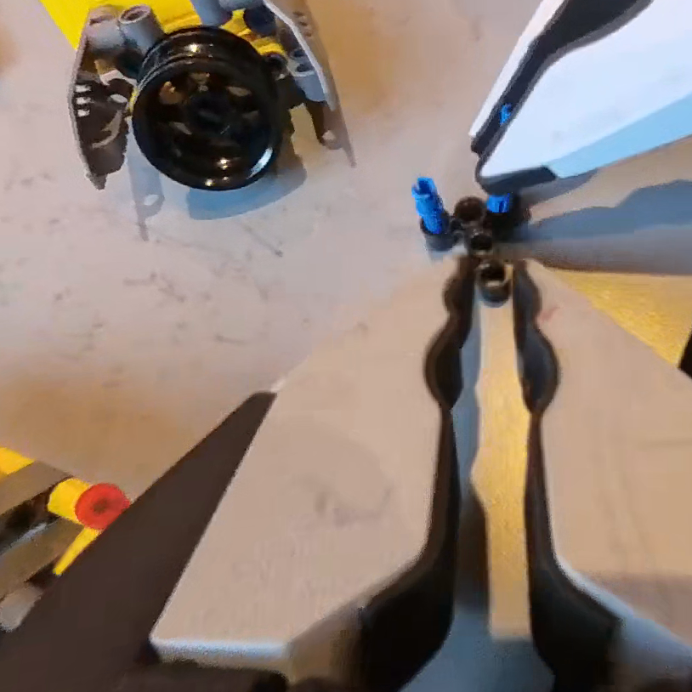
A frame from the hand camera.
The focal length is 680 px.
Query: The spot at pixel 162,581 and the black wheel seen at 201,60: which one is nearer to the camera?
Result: spot at pixel 162,581
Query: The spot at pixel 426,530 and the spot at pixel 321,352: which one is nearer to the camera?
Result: spot at pixel 426,530
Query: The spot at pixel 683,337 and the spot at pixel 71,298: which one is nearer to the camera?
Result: spot at pixel 683,337
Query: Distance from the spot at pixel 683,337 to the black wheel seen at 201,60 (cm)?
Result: 11.6
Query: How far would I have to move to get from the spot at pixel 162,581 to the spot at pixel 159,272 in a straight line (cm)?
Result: 11.3
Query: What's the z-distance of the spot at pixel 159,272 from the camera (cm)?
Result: 17.9
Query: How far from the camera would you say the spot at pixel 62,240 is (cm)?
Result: 19.0
